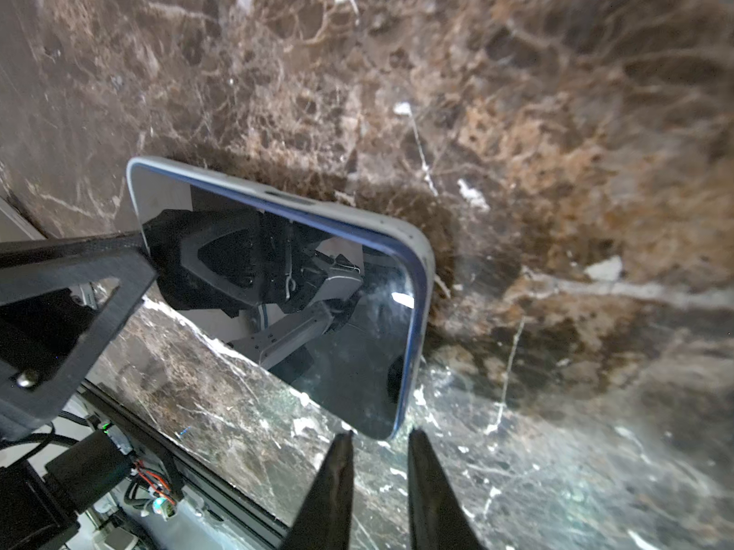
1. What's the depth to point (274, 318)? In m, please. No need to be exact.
Roughly 0.13 m from the viewpoint.
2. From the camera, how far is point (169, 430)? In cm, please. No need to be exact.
Point (169, 430) sits about 31 cm away.
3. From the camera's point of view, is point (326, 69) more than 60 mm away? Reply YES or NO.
YES
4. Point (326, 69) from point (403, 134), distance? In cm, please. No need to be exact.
Roughly 3 cm in a straight line.
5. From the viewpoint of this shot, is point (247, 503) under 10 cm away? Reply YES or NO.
NO
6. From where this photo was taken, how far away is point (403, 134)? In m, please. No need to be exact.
The depth is 0.08 m.
